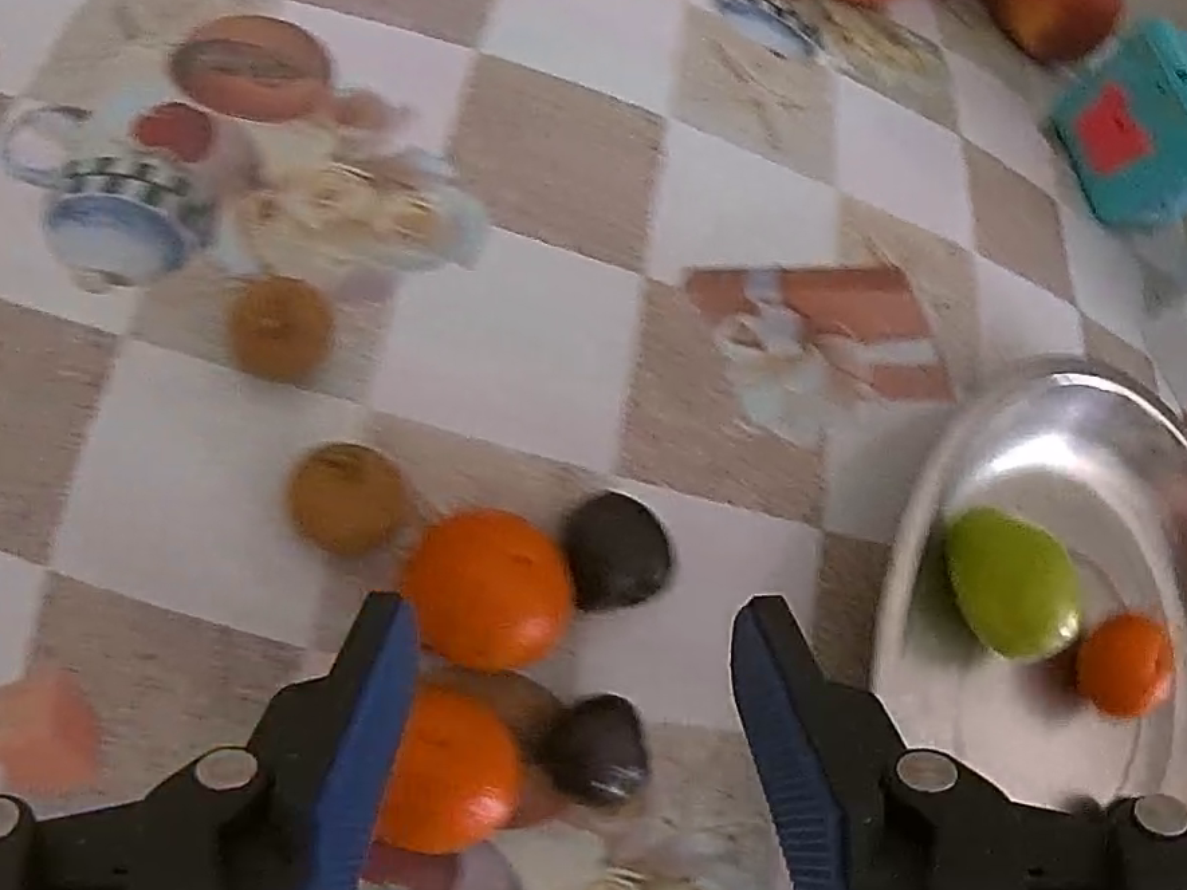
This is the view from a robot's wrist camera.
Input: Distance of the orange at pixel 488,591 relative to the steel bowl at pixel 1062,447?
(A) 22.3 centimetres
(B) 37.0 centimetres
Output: (A)
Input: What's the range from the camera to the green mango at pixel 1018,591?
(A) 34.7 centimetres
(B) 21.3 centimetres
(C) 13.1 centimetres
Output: (B)
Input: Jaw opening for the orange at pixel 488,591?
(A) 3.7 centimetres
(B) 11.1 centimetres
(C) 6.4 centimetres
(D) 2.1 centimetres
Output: (A)
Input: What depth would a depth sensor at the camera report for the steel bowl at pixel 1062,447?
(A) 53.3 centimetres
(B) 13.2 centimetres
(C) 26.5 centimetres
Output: (C)
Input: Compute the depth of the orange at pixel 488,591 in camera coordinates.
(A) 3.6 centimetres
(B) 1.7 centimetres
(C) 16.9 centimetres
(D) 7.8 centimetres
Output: (C)
